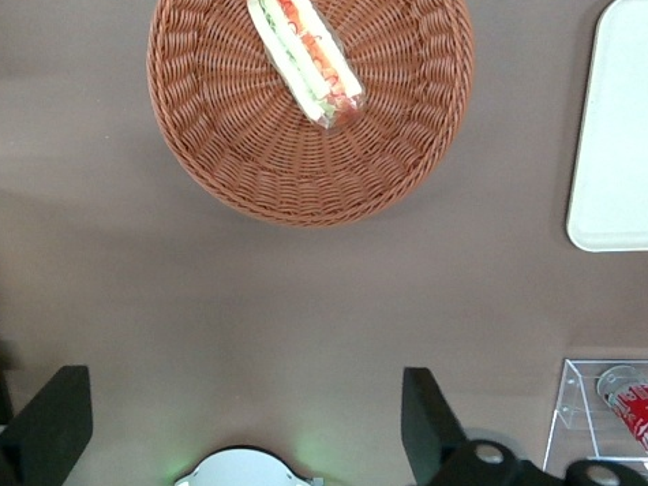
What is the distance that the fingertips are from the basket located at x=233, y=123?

0.396 m

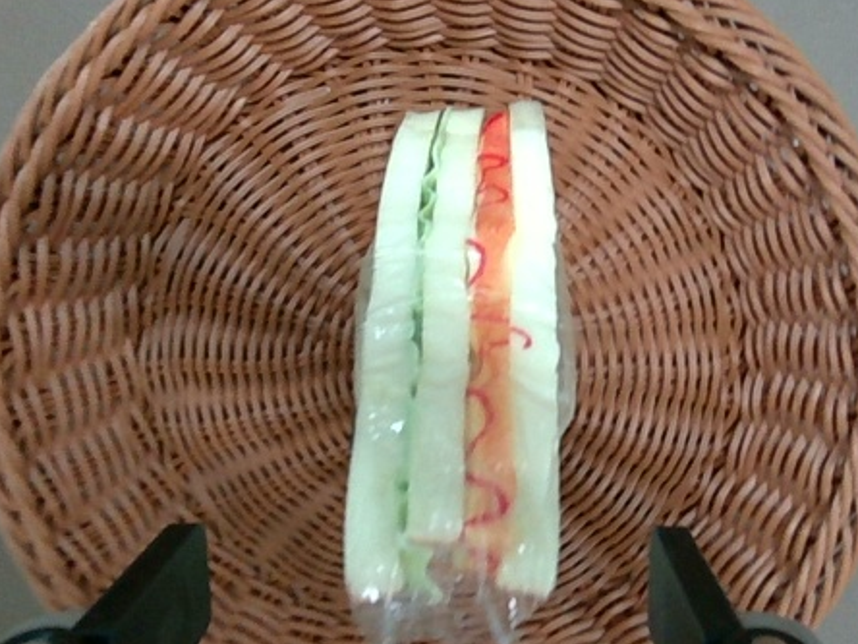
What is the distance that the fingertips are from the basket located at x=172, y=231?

0.163 m

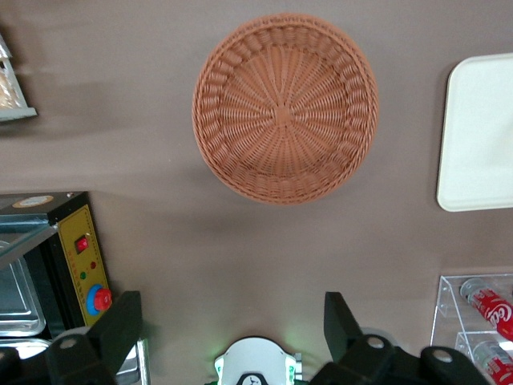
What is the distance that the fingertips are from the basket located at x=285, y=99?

0.419 m

